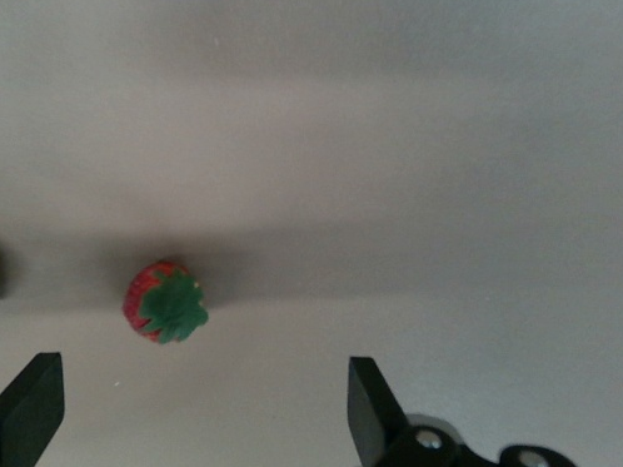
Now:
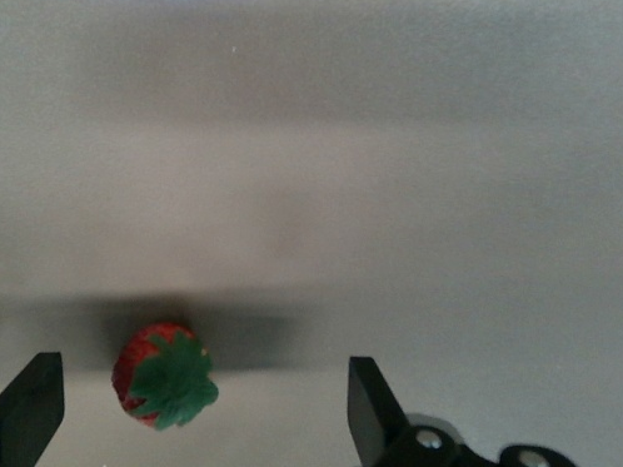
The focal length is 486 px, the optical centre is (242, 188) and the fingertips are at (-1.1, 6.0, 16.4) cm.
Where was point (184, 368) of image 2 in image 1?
[180, 296]
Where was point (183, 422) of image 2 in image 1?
[180, 338]
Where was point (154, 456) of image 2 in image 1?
[157, 371]
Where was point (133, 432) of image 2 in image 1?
[140, 347]
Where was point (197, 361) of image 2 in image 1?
[190, 291]
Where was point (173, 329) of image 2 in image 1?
[171, 267]
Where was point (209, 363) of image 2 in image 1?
[200, 293]
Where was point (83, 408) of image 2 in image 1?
[100, 330]
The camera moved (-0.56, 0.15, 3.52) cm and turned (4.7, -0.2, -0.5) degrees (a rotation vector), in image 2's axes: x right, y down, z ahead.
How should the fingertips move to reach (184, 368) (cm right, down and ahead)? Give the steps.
Same point in image 1: (180, 296)
Lens distortion: small
Corrected for the turn = (180, 296) rotated by (-4.7, 0.2, 0.5) degrees = (179, 338)
Disparity in y = 338 - 368 = -30 px
Pixels from centre = 338 - 188 = 150 px
Depth = (focal length * move down - pixels from centre * move ahead) / disparity = (486 * 0.15 - 150 * 3.52) / (-30) = (72.9 - 528) / (-30) = -455.1 / (-30) = 15.2 cm
Right of the camera = (x - centre x) * depth / focal length = (184 - 242) * 15.2 / 486 = -1.8 cm
Down from the camera = (y - centre y) * depth / focal length = (368 - 188) * 15.2 / 486 = 5.6 cm
From the fingertips = (right, down, depth) - fingertips = (-1.8, 5.6, 15.2) - (-1.1, 6.0, 16.4) = (-0.7, -0.4, -1.2) cm
Would closing now pinch that exact spot? yes
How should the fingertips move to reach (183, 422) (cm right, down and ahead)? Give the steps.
Same point in image 1: (180, 338)
Lens distortion: small
Corrected for the turn = (180, 338) rotated by (-4.7, 0.2, 0.5) degrees = (178, 382)
Disparity in y = 382 - 422 = -40 px
Pixels from centre = 382 - 188 = 194 px
Depth = (focal length * move down - pixels from centre * move ahead) / disparity = (486 * 0.15 - 194 * 3.52) / (-40) = (72.9 - 682.88) / (-40) = -609.98 / (-40) = 15.2 cm
Right of the camera = (x - centre x) * depth / focal length = (183 - 242) * 15.2 / 486 = -1.8 cm
Down from the camera = (y - centre y) * depth / focal length = (422 - 188) * 15.2 / 486 = 7.3 cm
From the fingertips = (right, down, depth) - fingertips = (-1.8, 7.3, 15.2) - (-1.1, 6.0, 16.4) = (-0.7, 1.3, -1.2) cm
Would closing now pinch that exact spot? maybe
